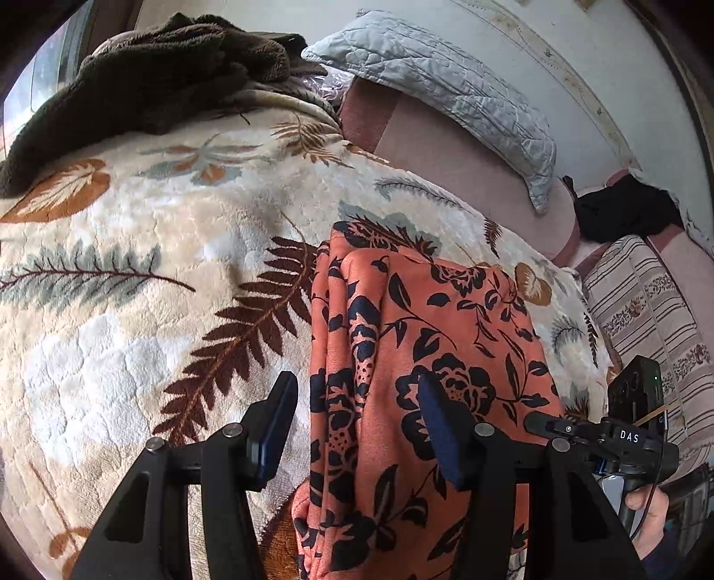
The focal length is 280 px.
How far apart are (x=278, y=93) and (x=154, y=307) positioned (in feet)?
1.43

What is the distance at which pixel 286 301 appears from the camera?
0.19m

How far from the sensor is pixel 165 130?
0.792 ft

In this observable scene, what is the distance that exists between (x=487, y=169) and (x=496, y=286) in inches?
16.77

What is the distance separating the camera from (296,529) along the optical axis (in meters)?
0.11

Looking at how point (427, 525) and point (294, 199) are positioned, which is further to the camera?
point (294, 199)

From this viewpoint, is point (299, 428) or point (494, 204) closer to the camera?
point (299, 428)

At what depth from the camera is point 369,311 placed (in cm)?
15.4

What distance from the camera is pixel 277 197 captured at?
25.0 centimetres

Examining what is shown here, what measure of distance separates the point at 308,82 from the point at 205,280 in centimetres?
53.5

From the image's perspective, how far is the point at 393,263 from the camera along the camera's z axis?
190mm

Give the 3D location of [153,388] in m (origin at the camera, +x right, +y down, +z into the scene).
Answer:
(-0.113, 0.046, 0.117)

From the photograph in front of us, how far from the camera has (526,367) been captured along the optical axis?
19.8 cm

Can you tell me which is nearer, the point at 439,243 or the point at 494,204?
the point at 439,243

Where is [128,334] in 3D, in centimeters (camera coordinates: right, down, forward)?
(-13.7, 1.6, 12.2)

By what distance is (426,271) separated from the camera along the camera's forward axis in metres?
0.20

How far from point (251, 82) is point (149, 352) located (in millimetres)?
497
